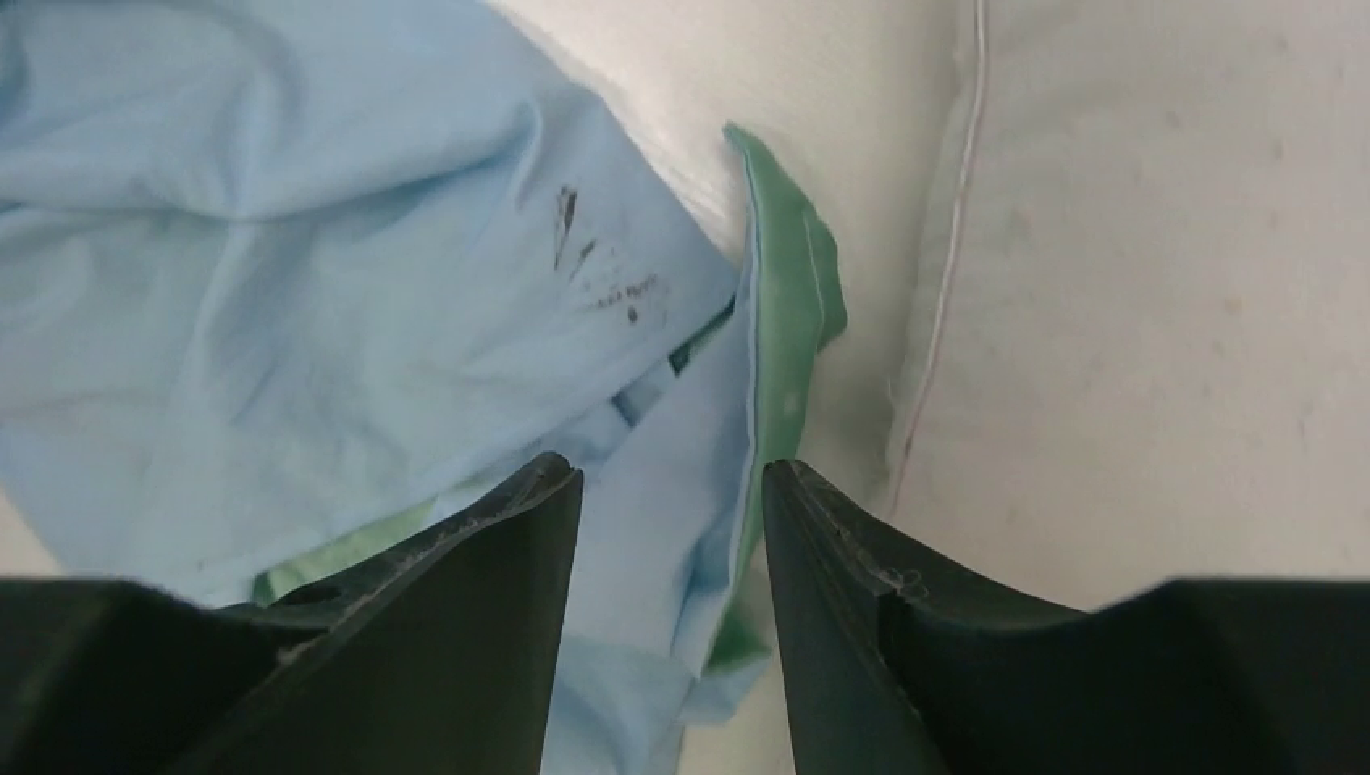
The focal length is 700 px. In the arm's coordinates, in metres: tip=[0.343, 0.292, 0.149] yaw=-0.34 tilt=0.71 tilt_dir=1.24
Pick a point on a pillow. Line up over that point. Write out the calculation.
Pillow: at (1164, 325)
Where the gripper would land: (672, 384)
Offset right in the picture ≈ 0.104 m
Offset up in the picture ≈ 0.032 m
Picture right, in the arm's axes = (cos(yaw), sin(yaw)) = (cos(-0.34), sin(-0.34)) = (0.943, -0.333)
Picture up, in the arm's axes = (-sin(yaw), cos(yaw)) = (0.333, 0.943)
Move = offset right × picture right + offset up × picture up = 0.104 × (0.943, -0.333) + 0.032 × (0.333, 0.943) = (0.109, -0.004) m
New position = tip + move = (0.343, 0.292) + (0.109, -0.004) = (0.452, 0.288) m
Distance to move = √(0.109² + (-0.004)²) = 0.109 m
Lined up before the move (within 0.02 m)? 0.109 ≥ 0.02, so no
